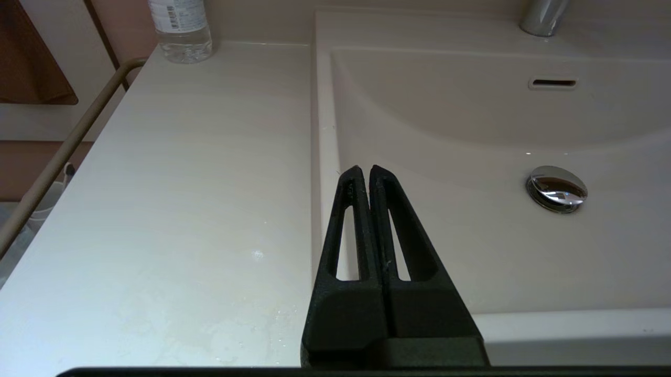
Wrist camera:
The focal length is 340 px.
Measured from the camera, the spot at pixel (x=531, y=336) is 19.3cm away.
From the viewpoint of this photo, the spot at pixel (x=284, y=98) is 43.3cm away.
In this image, the depth of the spot at pixel (x=84, y=179) is roughly 32.0cm.
The segment joining the spot at pixel (x=212, y=147) and the spot at pixel (x=662, y=150) has a length of 58.6cm.
The spot at pixel (x=662, y=150) is at a depth of 45.9cm.
The distance between the lens and the spot at pixel (x=224, y=275) is 26.6cm.
